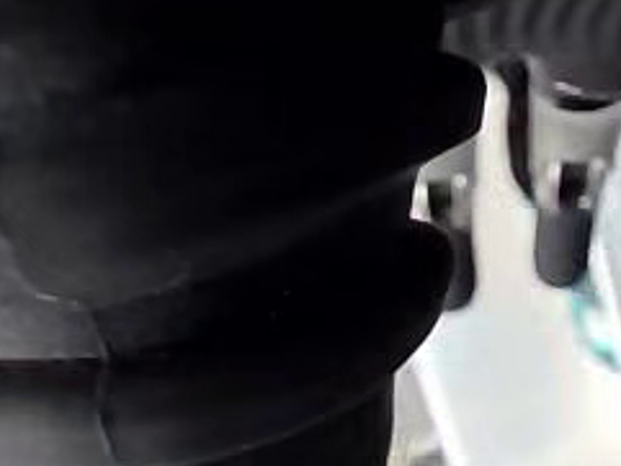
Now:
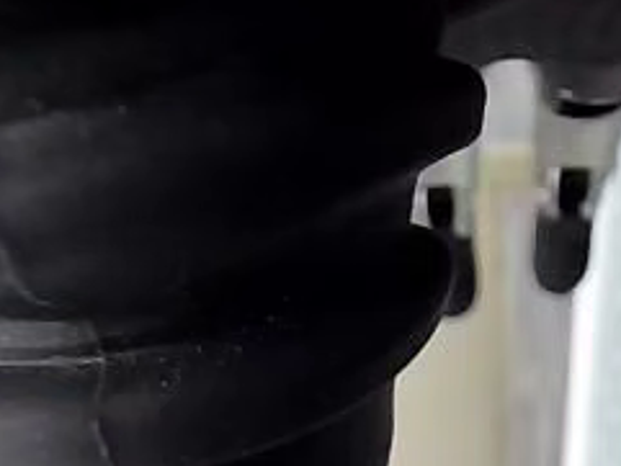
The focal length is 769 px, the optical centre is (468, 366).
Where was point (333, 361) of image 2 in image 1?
on the gripper
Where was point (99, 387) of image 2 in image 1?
on the gripper
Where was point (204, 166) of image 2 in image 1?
on the gripper
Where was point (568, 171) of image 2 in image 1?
on the gripper
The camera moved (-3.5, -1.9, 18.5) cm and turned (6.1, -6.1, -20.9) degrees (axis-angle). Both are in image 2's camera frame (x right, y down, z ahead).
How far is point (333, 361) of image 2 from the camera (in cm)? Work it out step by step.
Match in image 1: it moves with the camera, so can't triangulate
Depth by eye ≈ 5.6 cm
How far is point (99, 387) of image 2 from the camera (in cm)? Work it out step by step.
Match in image 1: it moves with the camera, so can't triangulate
Depth by eye ≈ 5.2 cm
